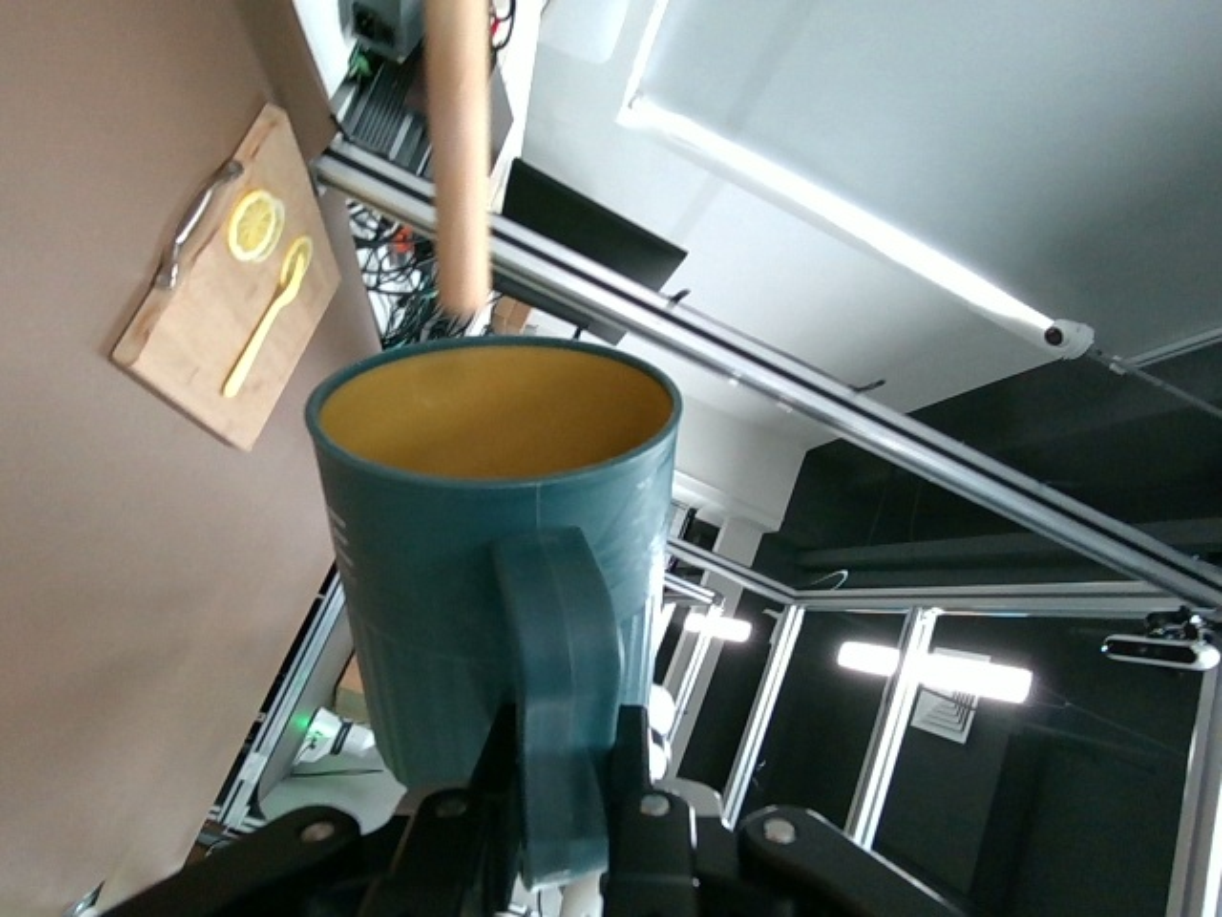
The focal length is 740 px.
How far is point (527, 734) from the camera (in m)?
0.122
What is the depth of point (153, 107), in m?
0.465
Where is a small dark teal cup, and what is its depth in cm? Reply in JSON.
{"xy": [548, 440], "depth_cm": 20.1}
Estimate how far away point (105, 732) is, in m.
0.842
